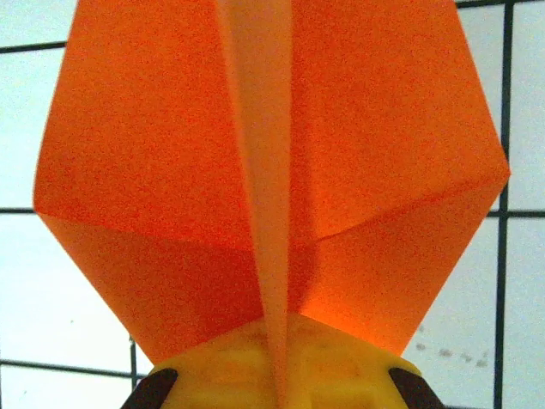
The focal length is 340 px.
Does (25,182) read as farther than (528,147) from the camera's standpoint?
Yes

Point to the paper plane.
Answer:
[171,153]

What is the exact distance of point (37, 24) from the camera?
0.670 feet

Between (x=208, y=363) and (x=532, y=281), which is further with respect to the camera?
(x=532, y=281)

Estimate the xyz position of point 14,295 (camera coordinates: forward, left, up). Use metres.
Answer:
(0.216, 0.167, -0.059)

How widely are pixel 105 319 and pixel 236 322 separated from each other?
15.4 cm

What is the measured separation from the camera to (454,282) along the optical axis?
0.550ft

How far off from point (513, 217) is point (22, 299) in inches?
11.31

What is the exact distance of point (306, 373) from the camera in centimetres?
6.2

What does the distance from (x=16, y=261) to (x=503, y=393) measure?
11.37 inches

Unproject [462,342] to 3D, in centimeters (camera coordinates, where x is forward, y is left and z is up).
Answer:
(16.8, -9.5, -6.9)

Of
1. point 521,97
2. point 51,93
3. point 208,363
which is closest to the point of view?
point 208,363

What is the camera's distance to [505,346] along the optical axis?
164mm

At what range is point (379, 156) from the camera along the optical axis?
7.4 centimetres

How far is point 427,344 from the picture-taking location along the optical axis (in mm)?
171

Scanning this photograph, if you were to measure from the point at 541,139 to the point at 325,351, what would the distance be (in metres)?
0.157

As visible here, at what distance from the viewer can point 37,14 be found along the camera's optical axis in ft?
0.669

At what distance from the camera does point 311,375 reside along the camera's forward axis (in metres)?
0.061
